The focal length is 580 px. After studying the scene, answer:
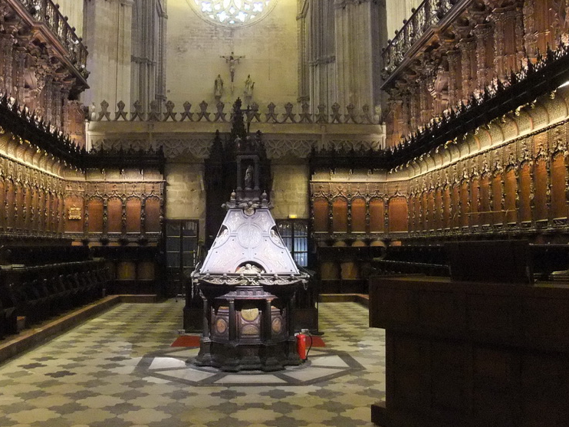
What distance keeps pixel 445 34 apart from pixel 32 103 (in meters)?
10.4

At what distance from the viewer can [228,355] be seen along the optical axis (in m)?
6.62

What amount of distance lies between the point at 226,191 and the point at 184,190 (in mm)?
1852

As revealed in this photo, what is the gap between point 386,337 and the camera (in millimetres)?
4199

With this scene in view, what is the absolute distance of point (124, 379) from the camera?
5854 mm

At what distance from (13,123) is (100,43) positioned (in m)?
12.3

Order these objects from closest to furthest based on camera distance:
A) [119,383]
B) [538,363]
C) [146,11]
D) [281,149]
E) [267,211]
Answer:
[538,363]
[119,383]
[267,211]
[281,149]
[146,11]

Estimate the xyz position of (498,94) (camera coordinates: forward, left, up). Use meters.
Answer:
(9.96, -3.60, 2.02)

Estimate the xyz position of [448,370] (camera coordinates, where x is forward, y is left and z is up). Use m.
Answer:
(3.79, -1.04, -1.00)

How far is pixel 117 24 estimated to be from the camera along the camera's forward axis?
76.0 feet

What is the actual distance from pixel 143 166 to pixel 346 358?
11.8m

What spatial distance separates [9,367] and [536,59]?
9.07 meters

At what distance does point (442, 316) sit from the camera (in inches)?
149

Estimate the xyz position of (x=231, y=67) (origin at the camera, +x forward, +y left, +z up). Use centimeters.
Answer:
(3718, 348, 951)

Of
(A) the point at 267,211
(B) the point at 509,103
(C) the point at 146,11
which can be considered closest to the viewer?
(A) the point at 267,211

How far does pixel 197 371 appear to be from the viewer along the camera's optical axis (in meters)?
6.33

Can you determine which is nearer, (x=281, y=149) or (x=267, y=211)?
(x=267, y=211)

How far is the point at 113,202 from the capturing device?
56.6ft

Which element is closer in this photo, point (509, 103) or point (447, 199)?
point (509, 103)

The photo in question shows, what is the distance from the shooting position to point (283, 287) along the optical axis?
6.64 metres

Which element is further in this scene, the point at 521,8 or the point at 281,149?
the point at 281,149

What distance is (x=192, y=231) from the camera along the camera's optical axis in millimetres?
17917

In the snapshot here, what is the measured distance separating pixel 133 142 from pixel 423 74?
9.01m
